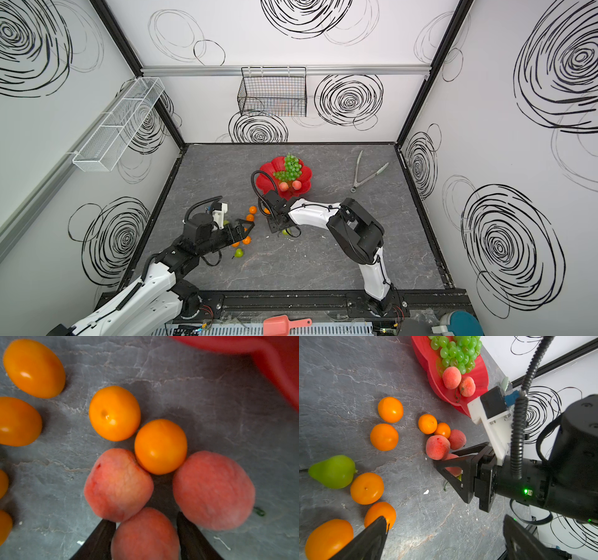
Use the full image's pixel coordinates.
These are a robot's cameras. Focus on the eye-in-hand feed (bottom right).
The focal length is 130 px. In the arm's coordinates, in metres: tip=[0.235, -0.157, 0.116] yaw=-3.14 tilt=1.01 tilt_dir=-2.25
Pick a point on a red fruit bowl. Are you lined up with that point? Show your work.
Red fruit bowl: at (422, 357)
Where the gripper would land if lowered vertically: (395, 506)
Error right in the image ≈ 0.011 m
Error up in the image ≈ 0.204 m
Image right, in the arm's axes = (cos(yaw), sin(yaw)) = (cos(-3.14), sin(-3.14)) = (-1.000, -0.002)
Image up, in the arm's axes = (-sin(yaw), cos(yaw)) = (0.002, -1.000)
Move = error right × image right + error up × image up = 0.011 × (-1.000, -0.002) + 0.204 × (0.002, -1.000) = (-0.011, -0.204) m
Goal = tip + move = (0.235, -0.157) + (-0.011, -0.204) = (0.224, -0.361) m
Distance to move = √((-0.011)² + (-0.204)²) = 0.204 m
Lined up (within 0.02 m)? 0.204 ≥ 0.02, so no
